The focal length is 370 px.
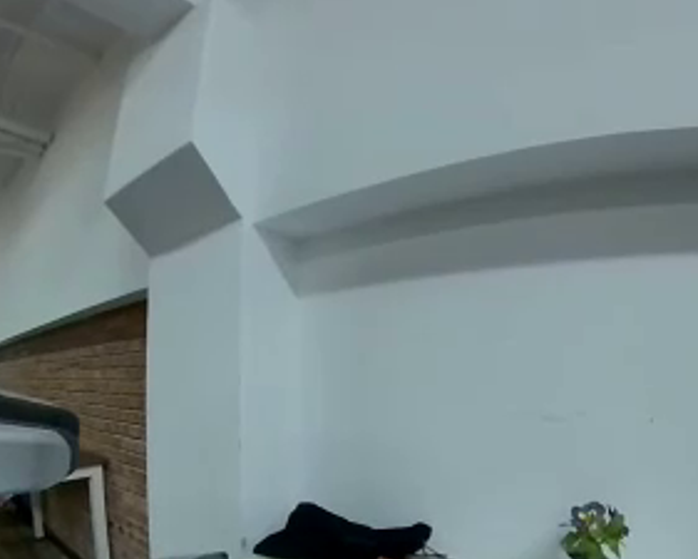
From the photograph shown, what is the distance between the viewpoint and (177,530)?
2.419ft

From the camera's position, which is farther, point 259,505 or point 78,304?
point 78,304

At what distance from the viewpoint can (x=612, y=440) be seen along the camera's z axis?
1.749 ft

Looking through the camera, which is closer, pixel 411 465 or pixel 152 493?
pixel 411 465

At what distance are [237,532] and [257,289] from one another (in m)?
0.54

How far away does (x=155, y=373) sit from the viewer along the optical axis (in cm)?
89.1

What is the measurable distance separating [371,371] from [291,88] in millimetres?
676

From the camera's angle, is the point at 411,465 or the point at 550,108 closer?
the point at 550,108

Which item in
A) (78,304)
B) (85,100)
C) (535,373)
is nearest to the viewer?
(535,373)

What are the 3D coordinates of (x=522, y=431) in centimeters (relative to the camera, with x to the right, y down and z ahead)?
(32.1, 25.9, 61.0)

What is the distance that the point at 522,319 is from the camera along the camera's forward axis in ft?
2.17

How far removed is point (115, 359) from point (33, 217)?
154.3cm

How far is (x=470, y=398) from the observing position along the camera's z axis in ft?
2.20

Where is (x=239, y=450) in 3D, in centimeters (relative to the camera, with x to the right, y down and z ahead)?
(-22.5, 34.5, 68.9)

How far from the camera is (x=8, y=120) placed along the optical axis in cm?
207.7

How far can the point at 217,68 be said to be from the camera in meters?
0.84

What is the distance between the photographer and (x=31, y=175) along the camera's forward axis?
7.840 ft

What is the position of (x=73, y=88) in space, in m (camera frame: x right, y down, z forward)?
(-1.833, -1.440, 2.209)

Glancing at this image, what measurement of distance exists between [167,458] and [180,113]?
2.722 feet

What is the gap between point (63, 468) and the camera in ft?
0.39

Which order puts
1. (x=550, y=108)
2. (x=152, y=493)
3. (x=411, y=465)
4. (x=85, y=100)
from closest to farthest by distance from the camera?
(x=550, y=108) → (x=411, y=465) → (x=152, y=493) → (x=85, y=100)

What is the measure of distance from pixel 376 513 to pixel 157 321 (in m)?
0.74

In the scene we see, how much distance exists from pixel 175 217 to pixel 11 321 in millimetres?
2328
